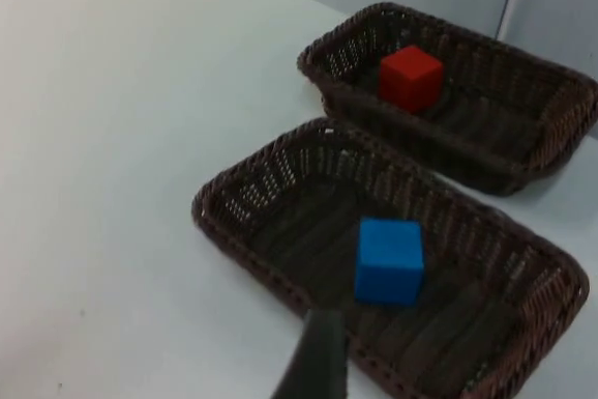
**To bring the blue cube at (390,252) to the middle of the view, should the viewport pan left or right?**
right

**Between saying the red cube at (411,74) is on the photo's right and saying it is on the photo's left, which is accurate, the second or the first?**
the first

